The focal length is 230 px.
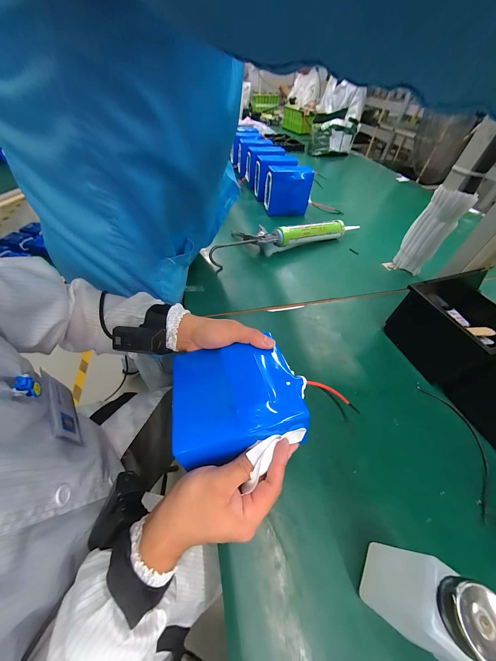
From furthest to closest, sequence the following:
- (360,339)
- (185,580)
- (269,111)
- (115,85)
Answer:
(269,111), (360,339), (185,580), (115,85)

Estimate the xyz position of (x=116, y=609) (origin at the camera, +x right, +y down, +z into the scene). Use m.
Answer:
(-0.108, 0.229, 0.185)

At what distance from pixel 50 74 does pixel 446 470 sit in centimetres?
61.3

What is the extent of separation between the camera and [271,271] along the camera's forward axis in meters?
0.604

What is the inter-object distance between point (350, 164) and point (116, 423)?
65.80 inches

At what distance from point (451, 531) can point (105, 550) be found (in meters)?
0.390

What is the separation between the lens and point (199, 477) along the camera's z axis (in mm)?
215

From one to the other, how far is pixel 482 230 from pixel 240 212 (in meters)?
0.722

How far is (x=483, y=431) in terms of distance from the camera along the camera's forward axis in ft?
1.154

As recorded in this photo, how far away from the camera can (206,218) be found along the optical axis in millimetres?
421

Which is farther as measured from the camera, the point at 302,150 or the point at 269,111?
the point at 269,111

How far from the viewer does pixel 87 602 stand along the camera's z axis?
18.9 cm

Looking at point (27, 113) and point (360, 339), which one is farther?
point (360, 339)

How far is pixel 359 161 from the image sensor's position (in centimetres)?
132.4

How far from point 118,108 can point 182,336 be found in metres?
0.236

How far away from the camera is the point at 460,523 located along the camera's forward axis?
27.8 centimetres

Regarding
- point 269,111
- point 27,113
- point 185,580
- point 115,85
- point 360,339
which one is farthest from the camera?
point 269,111

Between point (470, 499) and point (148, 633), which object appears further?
point (470, 499)

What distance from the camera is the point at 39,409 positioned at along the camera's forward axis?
25.9 cm

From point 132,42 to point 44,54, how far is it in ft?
0.265

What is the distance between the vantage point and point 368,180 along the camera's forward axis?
3.765 ft

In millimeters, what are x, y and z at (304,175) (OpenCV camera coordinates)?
(183, -506, 737)

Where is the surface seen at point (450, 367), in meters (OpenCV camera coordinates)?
(0.345, 0.062, 0.385)
